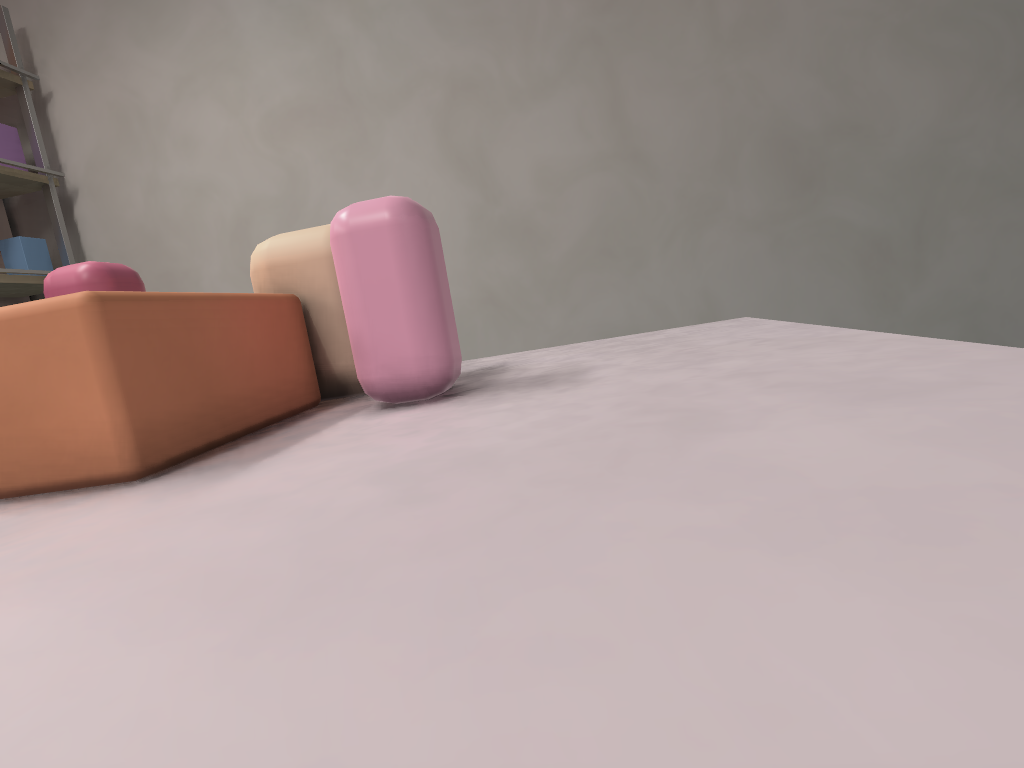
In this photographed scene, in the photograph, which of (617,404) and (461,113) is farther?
(461,113)

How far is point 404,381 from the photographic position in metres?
0.476

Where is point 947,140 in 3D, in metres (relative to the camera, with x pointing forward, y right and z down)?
(2.180, 1.700, -0.951)

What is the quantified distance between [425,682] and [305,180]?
2730mm

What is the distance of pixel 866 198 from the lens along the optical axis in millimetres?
2244

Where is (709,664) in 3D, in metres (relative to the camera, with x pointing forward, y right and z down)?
(0.099, 0.035, 0.050)

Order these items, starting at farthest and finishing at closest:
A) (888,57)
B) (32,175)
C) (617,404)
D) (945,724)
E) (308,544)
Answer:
(32,175) → (888,57) → (617,404) → (308,544) → (945,724)

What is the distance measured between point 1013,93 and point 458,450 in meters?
2.909

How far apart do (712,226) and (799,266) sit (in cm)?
39.4

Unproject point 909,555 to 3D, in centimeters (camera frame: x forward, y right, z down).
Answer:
(12.3, 8.8, 3.8)

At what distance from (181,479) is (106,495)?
4.0 centimetres

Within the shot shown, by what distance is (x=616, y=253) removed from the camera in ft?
7.832

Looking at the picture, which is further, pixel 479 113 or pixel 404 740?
pixel 479 113

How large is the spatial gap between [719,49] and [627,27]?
1.236 ft

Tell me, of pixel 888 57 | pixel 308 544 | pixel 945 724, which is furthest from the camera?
pixel 888 57

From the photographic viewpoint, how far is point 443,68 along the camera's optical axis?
2355 mm

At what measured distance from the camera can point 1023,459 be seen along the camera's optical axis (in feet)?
0.536

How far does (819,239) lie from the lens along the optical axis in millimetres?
2287

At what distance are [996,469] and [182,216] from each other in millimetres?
3049

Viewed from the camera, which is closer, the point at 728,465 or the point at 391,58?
the point at 728,465

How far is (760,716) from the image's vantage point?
0.086 metres

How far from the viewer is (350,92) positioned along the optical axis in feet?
7.918

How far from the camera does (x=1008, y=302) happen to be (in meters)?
2.241
